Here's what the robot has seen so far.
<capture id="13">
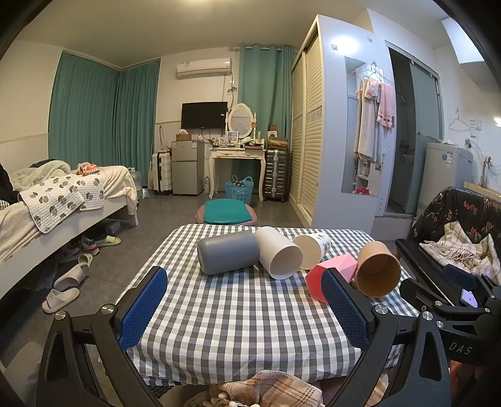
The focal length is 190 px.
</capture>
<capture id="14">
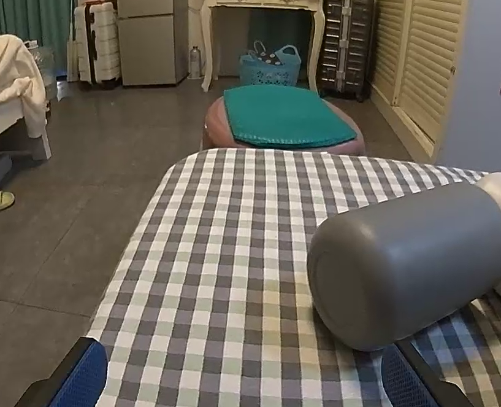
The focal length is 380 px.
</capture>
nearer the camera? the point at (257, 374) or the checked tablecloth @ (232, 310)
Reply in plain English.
From the camera's viewpoint, the closer of the point at (257, 374) and the checked tablecloth @ (232, 310) is the point at (257, 374).

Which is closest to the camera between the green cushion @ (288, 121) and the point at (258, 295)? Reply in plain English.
Out of the green cushion @ (288, 121) and the point at (258, 295), closest to the camera is the point at (258, 295).

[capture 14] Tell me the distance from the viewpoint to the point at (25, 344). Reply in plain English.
The distance from the camera to the point at (25, 344) comes out to 72.8cm.

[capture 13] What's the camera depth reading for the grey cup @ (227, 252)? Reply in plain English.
The range from the camera to the grey cup @ (227, 252) is 33.1cm.

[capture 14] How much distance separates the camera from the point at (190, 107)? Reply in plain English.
The estimated depth of the point at (190, 107) from the camera is 212.2cm.

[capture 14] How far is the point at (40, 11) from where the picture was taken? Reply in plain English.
Measured from the camera, the point at (40, 11) is 262.1cm away.

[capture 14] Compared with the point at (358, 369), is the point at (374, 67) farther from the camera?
yes

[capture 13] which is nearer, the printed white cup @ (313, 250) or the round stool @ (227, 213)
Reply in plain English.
Of the printed white cup @ (313, 250) and the round stool @ (227, 213), the lower depth value goes to the printed white cup.

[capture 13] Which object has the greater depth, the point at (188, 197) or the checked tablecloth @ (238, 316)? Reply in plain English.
Of the point at (188, 197) and the checked tablecloth @ (238, 316), the one sitting further away is the point at (188, 197).

